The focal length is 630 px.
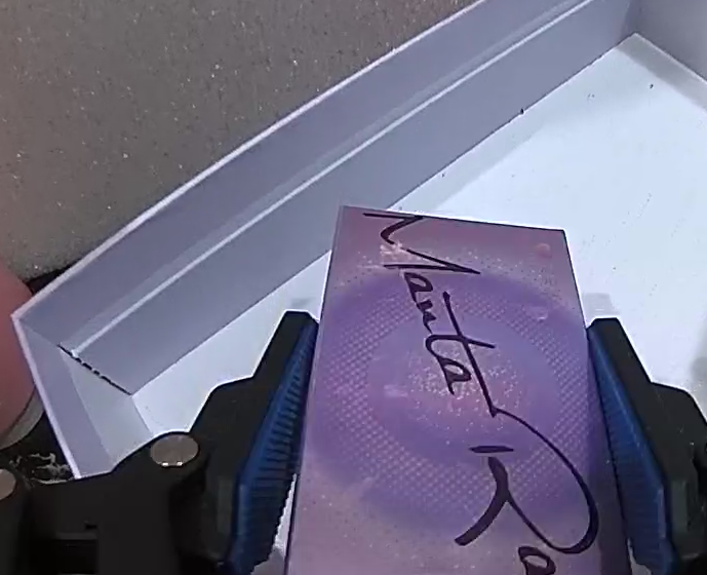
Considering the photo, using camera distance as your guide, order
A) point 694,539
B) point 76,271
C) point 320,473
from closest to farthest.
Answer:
1. point 694,539
2. point 320,473
3. point 76,271

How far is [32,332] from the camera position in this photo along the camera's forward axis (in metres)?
0.13

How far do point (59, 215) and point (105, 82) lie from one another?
0.177ft

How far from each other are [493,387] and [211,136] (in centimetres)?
11.6

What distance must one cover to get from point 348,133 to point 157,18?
5.7cm

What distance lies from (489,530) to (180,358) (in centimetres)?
11.8

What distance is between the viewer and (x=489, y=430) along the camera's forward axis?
9.7 centimetres

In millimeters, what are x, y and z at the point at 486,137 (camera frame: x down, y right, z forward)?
(-48, 42, 193)

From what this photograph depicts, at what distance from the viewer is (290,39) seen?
0.16 m

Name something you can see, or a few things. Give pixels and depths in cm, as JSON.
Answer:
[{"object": "open lavender gift box", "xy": [346, 129], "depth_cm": 15.5}]

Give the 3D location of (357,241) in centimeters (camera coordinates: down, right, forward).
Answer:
(-0.9, 0.1, 12.6)

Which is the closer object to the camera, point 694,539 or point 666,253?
point 694,539

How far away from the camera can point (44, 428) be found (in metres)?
0.18

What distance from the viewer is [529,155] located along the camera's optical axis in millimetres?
190

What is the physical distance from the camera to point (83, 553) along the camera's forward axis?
0.250 ft

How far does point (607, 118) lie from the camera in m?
0.19

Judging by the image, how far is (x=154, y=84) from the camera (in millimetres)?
157

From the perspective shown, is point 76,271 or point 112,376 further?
point 112,376
